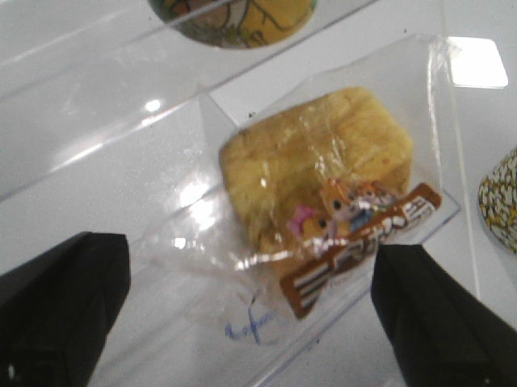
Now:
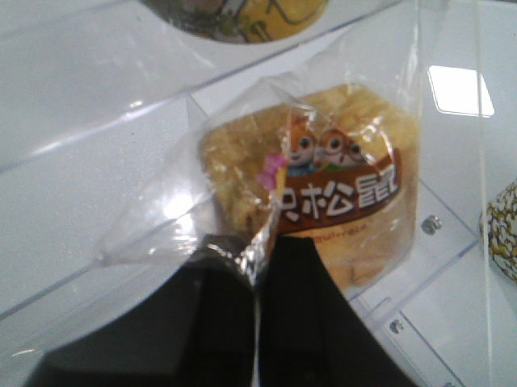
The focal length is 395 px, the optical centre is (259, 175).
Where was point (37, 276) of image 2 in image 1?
hidden
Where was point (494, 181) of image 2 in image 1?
[491, 155]
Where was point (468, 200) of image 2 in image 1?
[466, 174]
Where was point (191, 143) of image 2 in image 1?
[203, 135]
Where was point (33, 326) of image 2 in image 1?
hidden
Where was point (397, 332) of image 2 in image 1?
hidden
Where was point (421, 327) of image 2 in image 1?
hidden
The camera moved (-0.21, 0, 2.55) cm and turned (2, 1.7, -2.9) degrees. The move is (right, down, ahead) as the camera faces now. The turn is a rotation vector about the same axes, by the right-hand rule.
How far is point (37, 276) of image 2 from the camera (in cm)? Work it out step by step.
In image 1: hidden, so can't triangulate
Estimated depth ≈ 25.7 cm
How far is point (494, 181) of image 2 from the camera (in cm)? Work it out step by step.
In image 1: (491, 155)
Lens distortion: small
Corrected for the turn = (491, 155) rotated by (-2, -1.7, 2.9) degrees = (476, 180)
Parallax in x = 476 − 494 = -18 px
Pixels from centre = 476 − 259 = 217 px
Depth = (focal length × move right − pixels from centre × move ahead) ÷ parallax = (395 × (-0.21) − 217 × 2.55) ÷ (-18) = (-82.95 − 553.35) ÷ (-18) = -636.3 ÷ (-18) = 35.3 cm
